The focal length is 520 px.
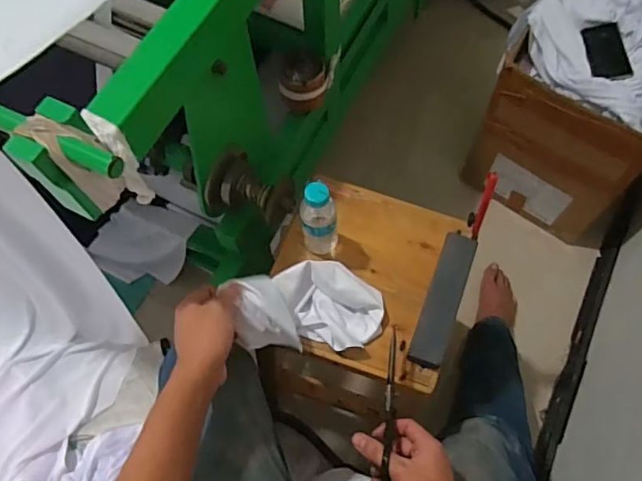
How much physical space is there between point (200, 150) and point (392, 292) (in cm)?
33.2

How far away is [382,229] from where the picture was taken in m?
0.81

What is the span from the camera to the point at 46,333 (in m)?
1.24

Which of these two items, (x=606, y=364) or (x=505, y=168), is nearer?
(x=606, y=364)

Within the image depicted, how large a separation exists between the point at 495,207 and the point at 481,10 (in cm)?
78.2

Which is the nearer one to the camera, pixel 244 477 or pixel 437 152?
pixel 244 477

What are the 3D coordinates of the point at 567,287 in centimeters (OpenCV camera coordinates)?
(68.8, 13.0, 138.6)

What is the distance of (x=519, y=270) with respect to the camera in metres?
1.43

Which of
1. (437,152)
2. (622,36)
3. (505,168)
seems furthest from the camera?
(437,152)

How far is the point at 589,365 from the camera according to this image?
1.15 m

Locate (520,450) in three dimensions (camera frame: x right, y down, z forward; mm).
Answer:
(314, 332, 774)

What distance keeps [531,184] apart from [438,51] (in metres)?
0.81

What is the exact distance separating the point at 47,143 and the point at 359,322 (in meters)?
0.43

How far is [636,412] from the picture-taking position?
82.6 centimetres

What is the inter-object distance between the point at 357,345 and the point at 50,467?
0.81 m

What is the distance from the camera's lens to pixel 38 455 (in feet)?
3.65

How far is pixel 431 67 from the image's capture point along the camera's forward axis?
1.92 meters

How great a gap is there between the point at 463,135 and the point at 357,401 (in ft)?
4.38

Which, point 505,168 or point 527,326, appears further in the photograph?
point 527,326

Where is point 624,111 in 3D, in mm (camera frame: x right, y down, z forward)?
(606, -258, 1005)

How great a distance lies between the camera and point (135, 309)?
4.159 feet

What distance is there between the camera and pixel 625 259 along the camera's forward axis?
1248 mm

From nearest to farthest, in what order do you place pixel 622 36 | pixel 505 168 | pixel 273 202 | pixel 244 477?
pixel 244 477
pixel 273 202
pixel 622 36
pixel 505 168
